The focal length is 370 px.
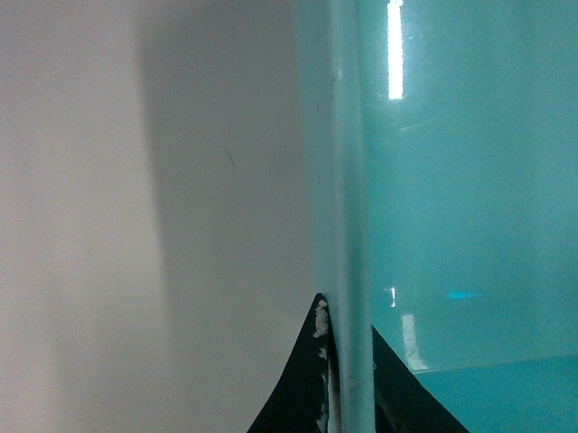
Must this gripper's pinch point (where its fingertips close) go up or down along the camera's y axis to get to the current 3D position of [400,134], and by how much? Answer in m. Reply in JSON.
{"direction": "up", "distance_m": 0.060}

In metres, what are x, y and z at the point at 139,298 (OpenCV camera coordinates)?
(-0.079, 0.037, 0.183)

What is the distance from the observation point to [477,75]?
151 mm

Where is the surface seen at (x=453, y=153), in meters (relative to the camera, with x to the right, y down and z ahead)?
(0.067, -0.030, 0.154)

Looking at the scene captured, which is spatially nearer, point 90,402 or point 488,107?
point 488,107

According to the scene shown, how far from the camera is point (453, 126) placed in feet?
0.501

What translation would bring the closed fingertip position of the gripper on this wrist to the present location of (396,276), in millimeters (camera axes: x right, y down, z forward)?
(35, 0, 59)

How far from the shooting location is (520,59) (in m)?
0.152

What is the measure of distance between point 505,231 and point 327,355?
0.124 meters

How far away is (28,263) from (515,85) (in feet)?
0.775

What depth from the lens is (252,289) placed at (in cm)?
18.3

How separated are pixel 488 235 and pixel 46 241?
0.206 metres

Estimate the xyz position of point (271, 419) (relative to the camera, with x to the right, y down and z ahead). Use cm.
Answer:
(-0.4, 3.3, 6.1)

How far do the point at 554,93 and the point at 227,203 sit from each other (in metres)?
0.153

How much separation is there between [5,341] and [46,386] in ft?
0.100

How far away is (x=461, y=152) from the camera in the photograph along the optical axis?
155 mm

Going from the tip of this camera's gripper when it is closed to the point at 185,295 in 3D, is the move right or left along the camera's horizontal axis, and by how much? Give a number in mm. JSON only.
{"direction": "left", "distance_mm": 65}

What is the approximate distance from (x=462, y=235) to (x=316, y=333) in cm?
11.1

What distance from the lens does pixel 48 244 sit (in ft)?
0.570

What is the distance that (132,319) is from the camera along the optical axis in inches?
7.27

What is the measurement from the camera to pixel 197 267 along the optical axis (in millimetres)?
182

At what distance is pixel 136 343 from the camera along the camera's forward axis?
18.7 centimetres

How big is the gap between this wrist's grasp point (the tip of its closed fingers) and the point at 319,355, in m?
0.029
